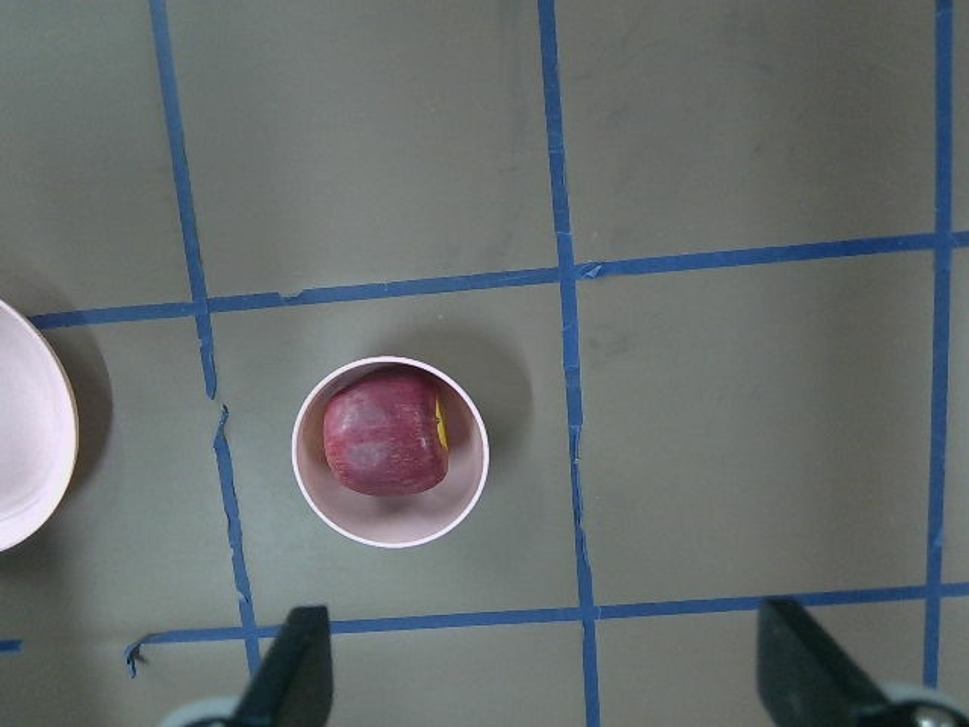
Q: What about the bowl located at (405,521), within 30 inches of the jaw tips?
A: yes
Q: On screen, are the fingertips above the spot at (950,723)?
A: Yes.
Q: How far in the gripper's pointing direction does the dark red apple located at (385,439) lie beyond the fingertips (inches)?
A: Roughly 9.4 inches.
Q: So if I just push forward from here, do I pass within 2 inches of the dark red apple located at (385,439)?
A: no
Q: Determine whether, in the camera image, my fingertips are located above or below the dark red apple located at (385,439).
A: Below.
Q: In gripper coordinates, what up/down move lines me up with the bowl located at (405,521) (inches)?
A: Down 2.9 inches.
